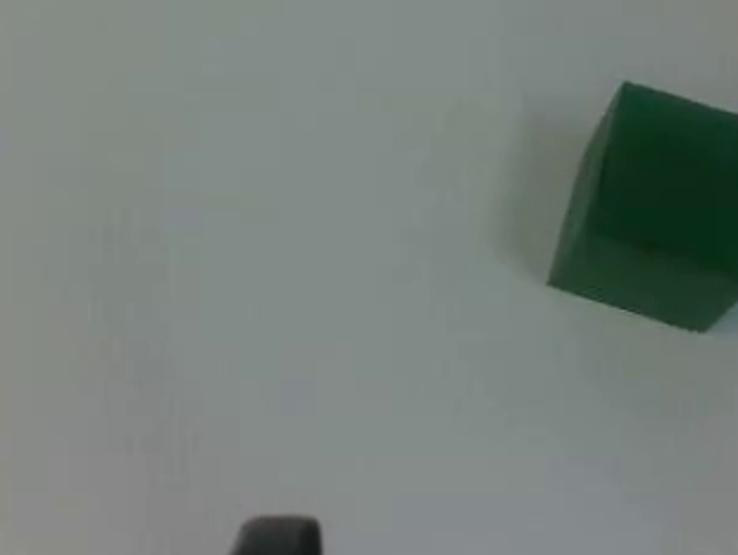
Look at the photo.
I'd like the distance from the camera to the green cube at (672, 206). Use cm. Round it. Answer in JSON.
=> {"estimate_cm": 40}
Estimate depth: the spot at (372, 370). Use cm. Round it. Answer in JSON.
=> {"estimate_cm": 43}
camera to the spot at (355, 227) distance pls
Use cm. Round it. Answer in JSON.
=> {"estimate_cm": 44}
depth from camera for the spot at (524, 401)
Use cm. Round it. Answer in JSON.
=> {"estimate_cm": 43}
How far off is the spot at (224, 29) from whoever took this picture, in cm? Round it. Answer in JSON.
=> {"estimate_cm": 46}
